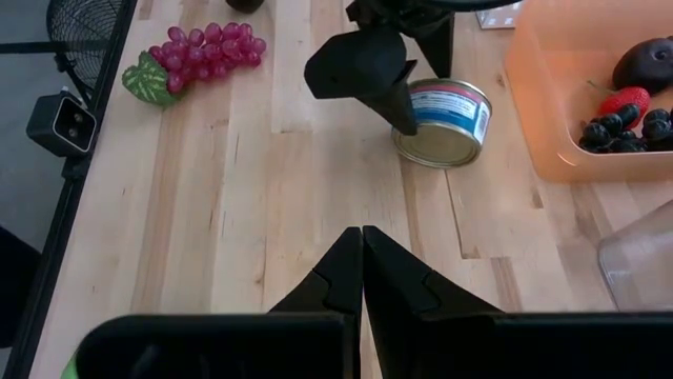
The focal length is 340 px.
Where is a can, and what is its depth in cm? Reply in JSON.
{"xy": [452, 104], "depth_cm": 27.6}
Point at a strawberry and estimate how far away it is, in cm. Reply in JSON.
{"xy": [632, 95], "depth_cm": 33.3}
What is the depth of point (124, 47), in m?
0.419
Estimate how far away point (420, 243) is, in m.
0.312
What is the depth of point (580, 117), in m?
0.364
